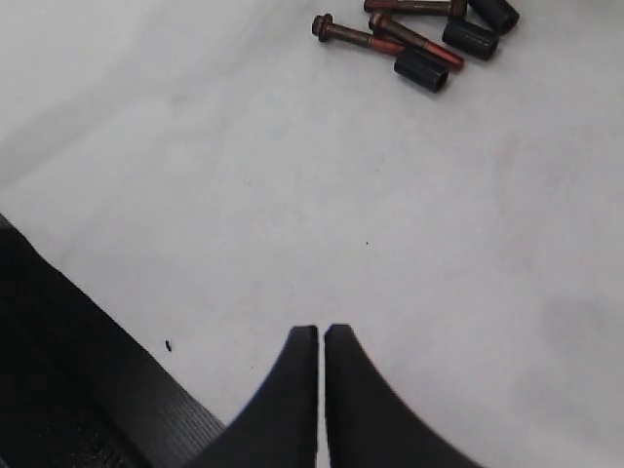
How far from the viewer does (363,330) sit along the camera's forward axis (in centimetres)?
29.7

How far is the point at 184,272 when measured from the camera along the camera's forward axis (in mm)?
340

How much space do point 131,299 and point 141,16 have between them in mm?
245

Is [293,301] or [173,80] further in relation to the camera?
[173,80]

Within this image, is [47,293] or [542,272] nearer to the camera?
[542,272]

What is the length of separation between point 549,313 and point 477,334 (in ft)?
0.14

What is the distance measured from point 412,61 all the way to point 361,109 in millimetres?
47

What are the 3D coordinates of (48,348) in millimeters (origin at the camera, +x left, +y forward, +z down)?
(195, 351, 98)

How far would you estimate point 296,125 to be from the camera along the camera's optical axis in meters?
0.35

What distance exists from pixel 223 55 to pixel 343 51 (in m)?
0.10

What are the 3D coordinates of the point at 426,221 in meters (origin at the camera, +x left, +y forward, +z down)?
(-0.070, 0.305, 0.005)

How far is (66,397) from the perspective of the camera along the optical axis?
337mm

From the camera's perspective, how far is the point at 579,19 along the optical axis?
31.6cm

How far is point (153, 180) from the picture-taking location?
1.210 ft

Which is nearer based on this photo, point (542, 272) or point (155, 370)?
point (542, 272)

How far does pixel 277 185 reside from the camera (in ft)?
1.11

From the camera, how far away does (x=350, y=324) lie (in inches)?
11.82
